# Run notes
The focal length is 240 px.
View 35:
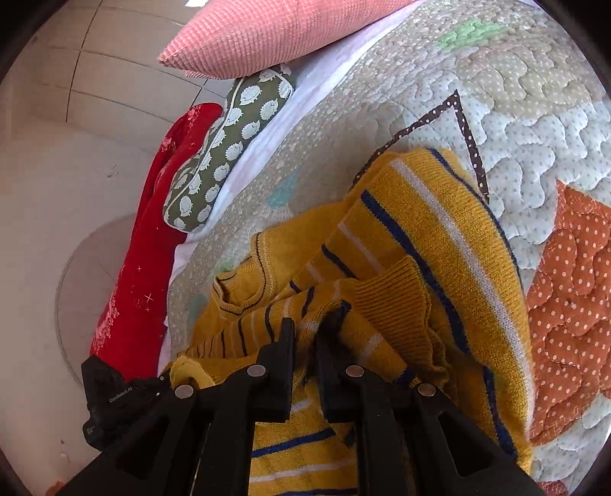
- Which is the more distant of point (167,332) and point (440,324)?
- Point (167,332)
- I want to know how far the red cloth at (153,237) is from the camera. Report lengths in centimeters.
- 59.0 cm
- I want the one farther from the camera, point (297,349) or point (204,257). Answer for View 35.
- Point (204,257)
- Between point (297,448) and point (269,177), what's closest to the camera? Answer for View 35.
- Point (297,448)
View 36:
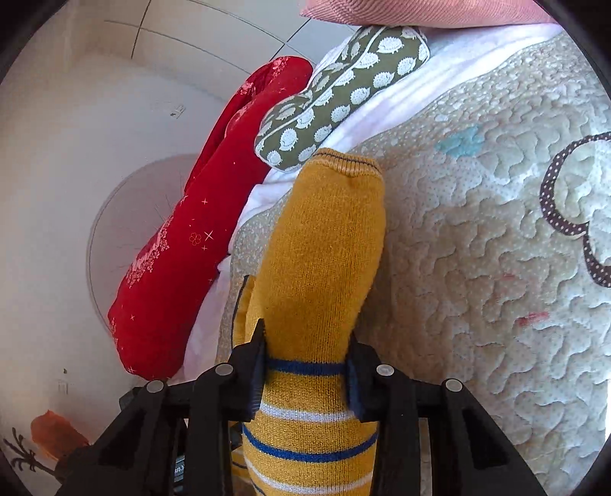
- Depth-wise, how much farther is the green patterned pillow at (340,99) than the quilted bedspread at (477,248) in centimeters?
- 18.8 cm
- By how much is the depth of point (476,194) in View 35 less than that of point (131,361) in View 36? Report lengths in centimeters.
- 47.0 cm
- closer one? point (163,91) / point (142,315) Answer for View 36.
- Point (142,315)
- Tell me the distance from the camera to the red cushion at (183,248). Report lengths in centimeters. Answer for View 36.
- 55.4 cm
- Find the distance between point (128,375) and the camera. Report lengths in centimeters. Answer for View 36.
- 101.3 cm
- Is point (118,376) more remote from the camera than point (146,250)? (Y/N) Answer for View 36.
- Y
